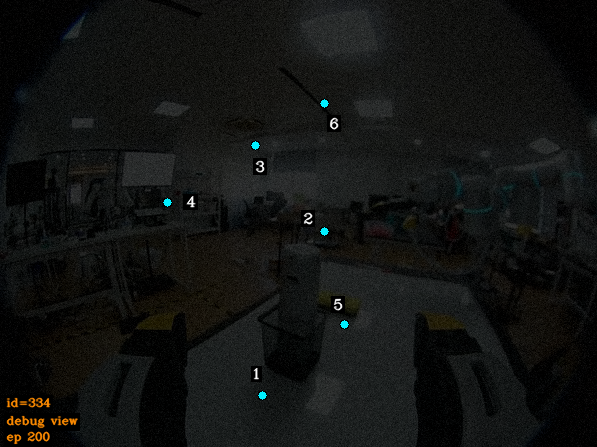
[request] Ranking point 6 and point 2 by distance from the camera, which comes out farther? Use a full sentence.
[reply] Of the pair point 6 and point 2, the one farther out is point 2.
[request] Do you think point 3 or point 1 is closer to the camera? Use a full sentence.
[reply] When point 3 and point 1 are compared by distance to the camera, the closer is point 1.
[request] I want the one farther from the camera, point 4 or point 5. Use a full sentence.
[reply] Depth comparison of point 4 and point 5: the farther is point 4.
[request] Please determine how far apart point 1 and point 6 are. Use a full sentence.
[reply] Going straight from point 1 to point 6 covers 3.52 metres.
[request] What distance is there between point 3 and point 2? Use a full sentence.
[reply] The straight-line distance between point 3 and point 2 is 3.19 metres.
